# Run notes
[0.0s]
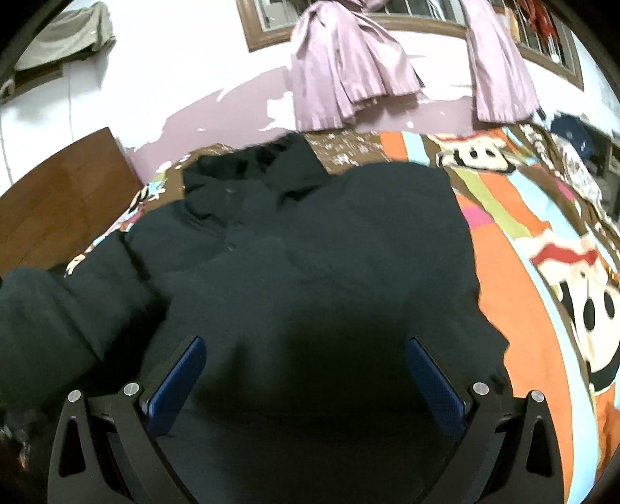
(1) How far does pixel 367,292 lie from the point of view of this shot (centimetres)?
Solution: 17.2 cm.
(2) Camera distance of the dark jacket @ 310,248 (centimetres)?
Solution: 22.1 cm.
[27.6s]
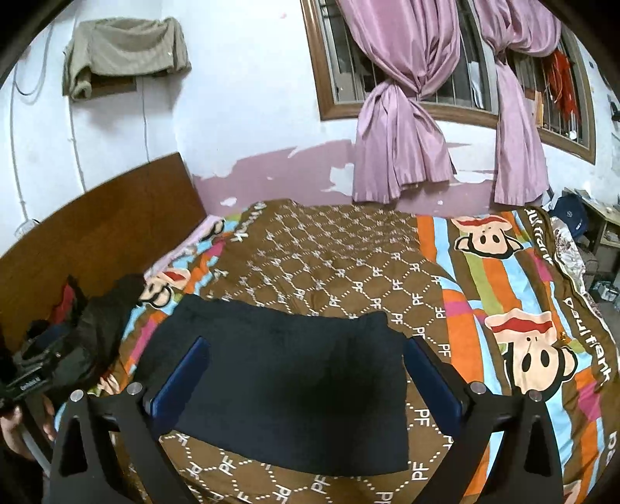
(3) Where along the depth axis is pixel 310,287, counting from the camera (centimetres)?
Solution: 65.7 cm.
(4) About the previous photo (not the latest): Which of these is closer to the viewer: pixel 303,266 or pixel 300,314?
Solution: Pixel 300,314.
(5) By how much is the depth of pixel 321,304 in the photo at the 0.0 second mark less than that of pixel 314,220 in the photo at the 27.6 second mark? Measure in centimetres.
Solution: 84.6 cm.
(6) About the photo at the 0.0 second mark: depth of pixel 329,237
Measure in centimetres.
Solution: 22.6 cm.
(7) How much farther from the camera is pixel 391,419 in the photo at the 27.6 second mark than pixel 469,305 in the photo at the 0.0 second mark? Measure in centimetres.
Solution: 13.5 cm.
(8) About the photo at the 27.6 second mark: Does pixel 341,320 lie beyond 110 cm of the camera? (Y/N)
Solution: N.
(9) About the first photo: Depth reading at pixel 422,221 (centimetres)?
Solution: 20.3 cm.
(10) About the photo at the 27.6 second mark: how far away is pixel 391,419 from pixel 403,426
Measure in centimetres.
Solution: 2.3 cm.
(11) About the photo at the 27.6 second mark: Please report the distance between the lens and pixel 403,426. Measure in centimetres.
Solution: 26.5 cm.
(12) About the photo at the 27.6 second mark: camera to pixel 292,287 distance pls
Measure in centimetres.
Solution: 65.6 cm.
